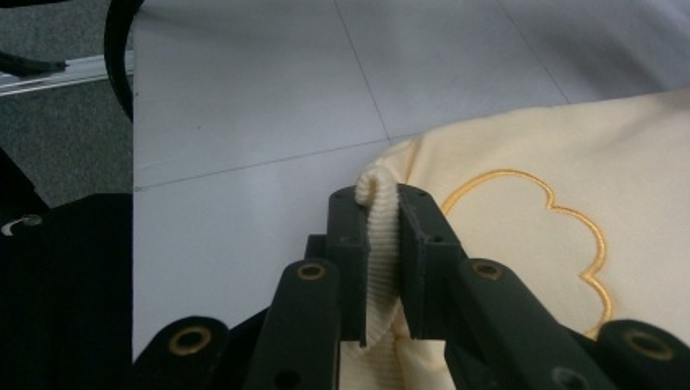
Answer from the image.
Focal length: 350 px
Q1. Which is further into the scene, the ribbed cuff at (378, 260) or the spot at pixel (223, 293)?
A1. spot at pixel (223, 293)

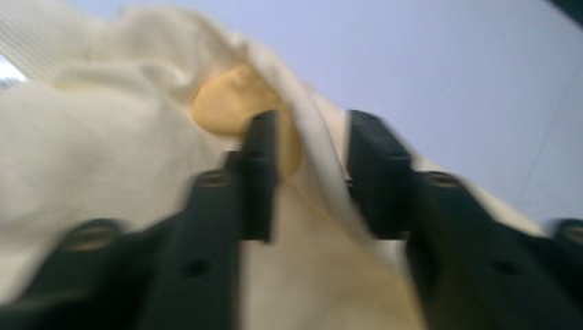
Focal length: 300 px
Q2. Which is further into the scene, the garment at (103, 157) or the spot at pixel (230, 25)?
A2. spot at pixel (230, 25)

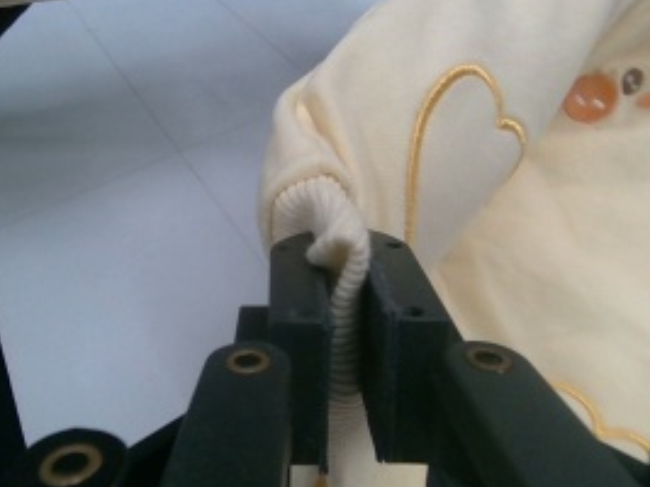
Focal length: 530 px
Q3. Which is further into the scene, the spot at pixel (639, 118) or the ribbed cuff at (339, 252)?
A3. spot at pixel (639, 118)

